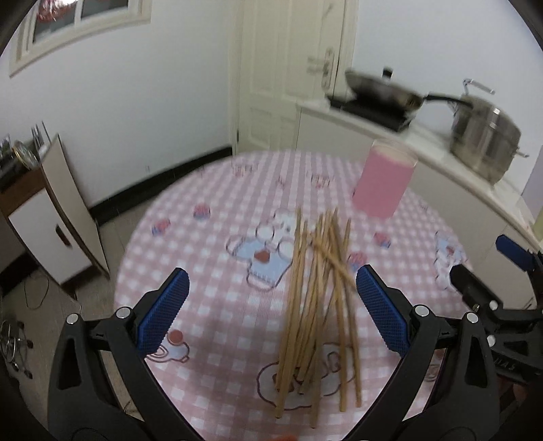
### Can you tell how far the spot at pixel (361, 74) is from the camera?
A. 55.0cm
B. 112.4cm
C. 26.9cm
A

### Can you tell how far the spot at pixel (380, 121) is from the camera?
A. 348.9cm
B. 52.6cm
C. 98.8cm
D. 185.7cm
B

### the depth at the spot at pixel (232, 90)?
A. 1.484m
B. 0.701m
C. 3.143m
A

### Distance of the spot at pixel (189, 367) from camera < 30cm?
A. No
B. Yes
B

